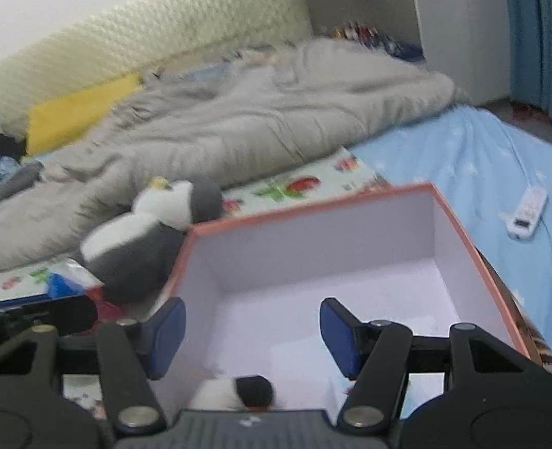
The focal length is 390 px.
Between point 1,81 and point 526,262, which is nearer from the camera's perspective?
point 526,262

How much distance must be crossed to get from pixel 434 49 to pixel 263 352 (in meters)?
1.863

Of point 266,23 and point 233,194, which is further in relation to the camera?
point 266,23

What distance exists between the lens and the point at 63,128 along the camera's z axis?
156.8cm

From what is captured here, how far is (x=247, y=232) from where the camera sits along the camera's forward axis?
47.3 cm

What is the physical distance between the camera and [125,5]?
1618 mm

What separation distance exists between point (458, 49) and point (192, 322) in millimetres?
2022

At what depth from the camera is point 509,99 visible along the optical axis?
79.89 inches

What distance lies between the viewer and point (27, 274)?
0.685 metres

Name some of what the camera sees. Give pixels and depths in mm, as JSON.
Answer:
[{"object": "small plush", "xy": [234, 393], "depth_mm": 317}, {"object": "white remote", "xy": [528, 210], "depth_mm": 496}, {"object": "penguin", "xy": [148, 236], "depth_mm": 546}, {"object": "box", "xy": [324, 246], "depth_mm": 482}]

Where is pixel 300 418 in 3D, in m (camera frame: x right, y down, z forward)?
(0.005, 0.034, 0.062)

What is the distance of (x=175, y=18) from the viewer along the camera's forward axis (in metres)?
1.707

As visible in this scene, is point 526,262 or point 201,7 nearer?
point 526,262

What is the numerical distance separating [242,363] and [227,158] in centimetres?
45.0

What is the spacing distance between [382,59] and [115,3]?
1.450m

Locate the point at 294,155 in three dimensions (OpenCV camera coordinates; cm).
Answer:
(3.8, -14.3, 78.7)

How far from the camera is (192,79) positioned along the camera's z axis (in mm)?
1128

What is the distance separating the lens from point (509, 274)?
427mm
